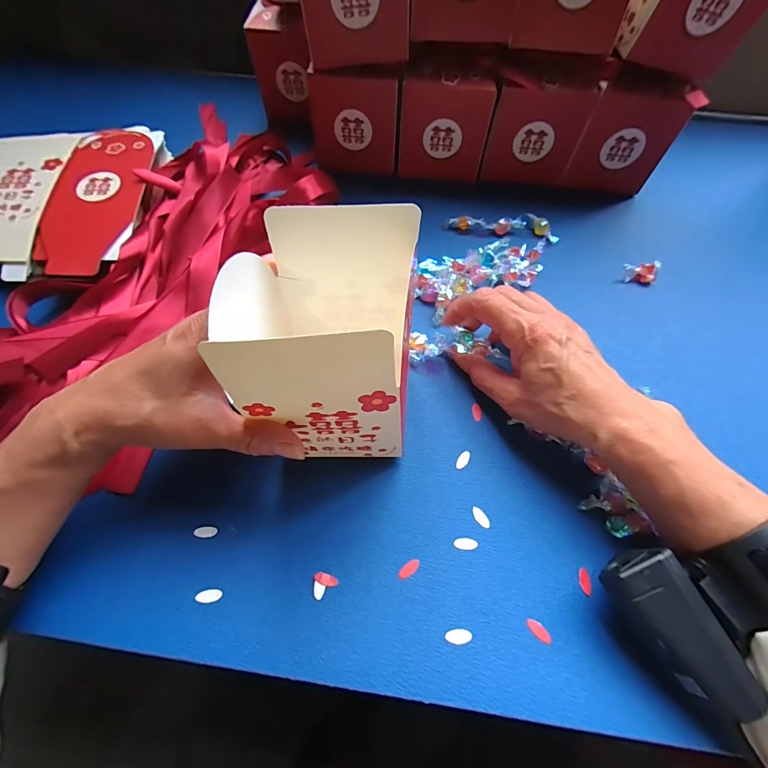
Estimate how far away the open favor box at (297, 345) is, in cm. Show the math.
Edges: (309, 206), (309, 457)
Physical span ≈ 13.8 cm
Span in the image = 457 - 206 = 251 px
Focal length ≈ 380 px
Distance from the camera = focal length · physical span / span in the image = 380 · 13.8 / 251 = 20.9 cm
